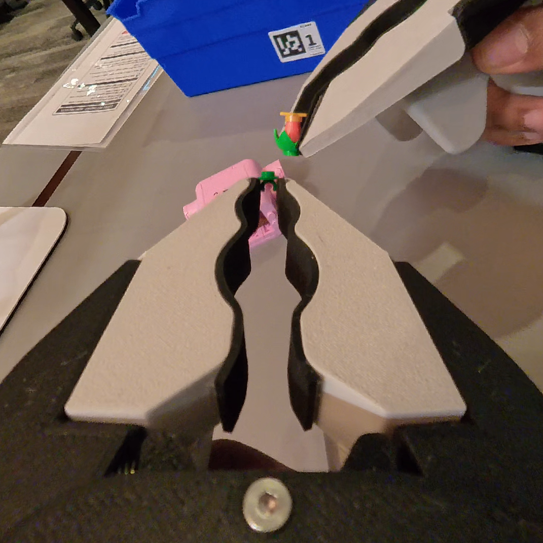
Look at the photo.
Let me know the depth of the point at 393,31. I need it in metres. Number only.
0.135
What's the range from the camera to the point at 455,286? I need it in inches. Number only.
8.2
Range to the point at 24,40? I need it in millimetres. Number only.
3160
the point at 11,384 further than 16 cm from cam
no
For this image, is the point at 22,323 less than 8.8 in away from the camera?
no
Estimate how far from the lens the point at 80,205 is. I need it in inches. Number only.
14.9
